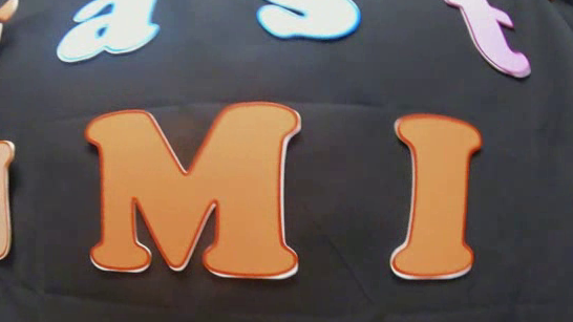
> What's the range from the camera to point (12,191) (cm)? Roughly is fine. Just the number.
44
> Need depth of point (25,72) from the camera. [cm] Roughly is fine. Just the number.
47
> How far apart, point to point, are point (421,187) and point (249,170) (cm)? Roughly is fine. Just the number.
24
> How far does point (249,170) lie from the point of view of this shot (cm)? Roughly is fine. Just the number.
44
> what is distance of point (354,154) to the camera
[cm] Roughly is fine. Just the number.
45
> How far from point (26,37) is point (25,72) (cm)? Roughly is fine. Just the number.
11
